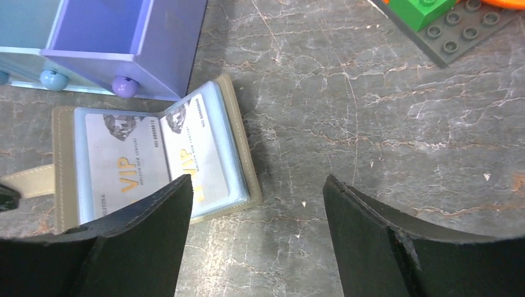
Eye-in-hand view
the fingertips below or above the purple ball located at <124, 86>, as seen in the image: below
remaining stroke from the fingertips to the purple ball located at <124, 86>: 8.6 centimeters
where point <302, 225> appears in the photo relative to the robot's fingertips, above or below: below
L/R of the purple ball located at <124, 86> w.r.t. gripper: left
